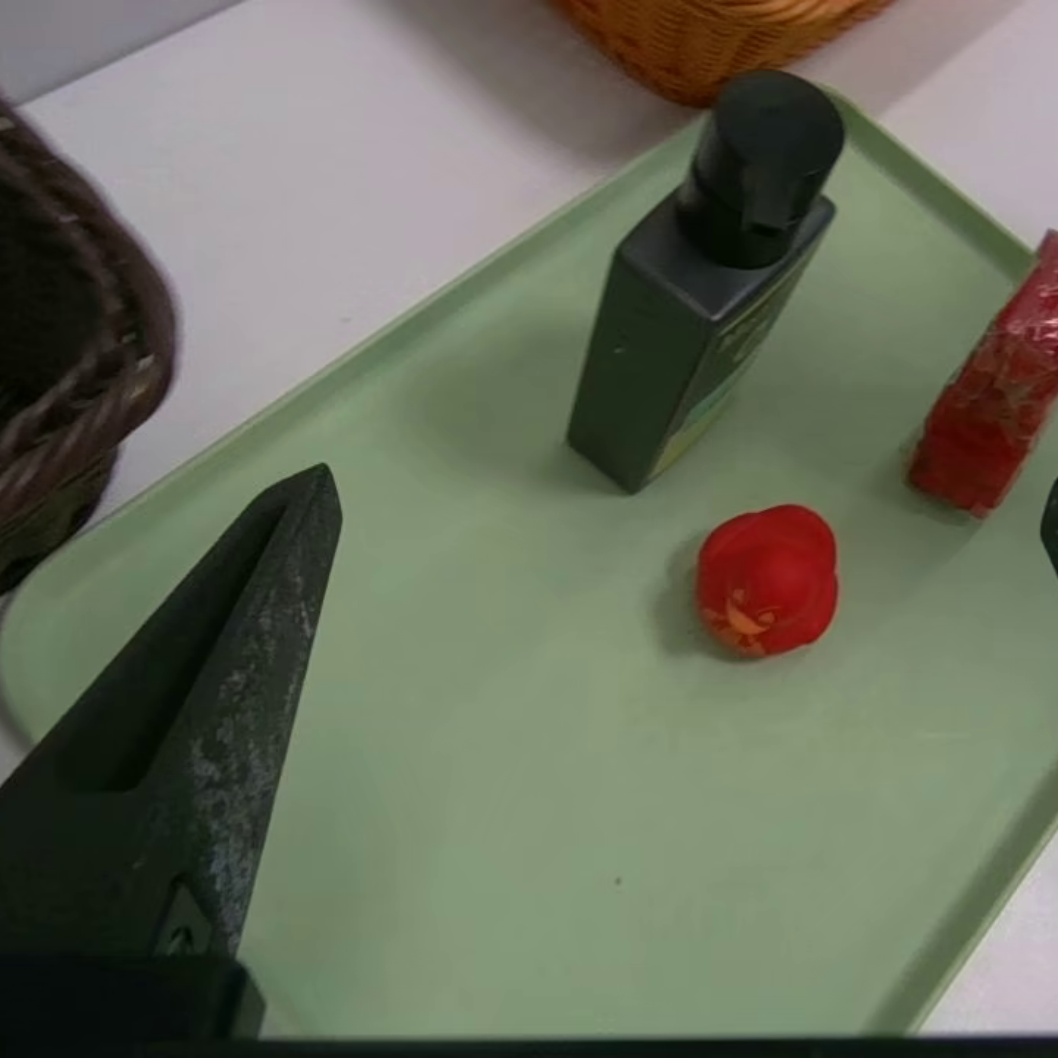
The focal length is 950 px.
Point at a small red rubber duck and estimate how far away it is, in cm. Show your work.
Position in the image: (770, 553)
Opposite edges: (753, 513), (783, 651)
Apparent span = sqrt((783 - 753)^2 + (651 - 513)^2) = 141 px
True span ≈ 4.4 cm
Distance from the camera = focal length * true span / apparent span = 950 * 4.4 / 141 = 29.6 cm
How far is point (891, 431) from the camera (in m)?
0.35
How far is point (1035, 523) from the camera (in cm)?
34.6
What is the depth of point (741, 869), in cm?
27.9
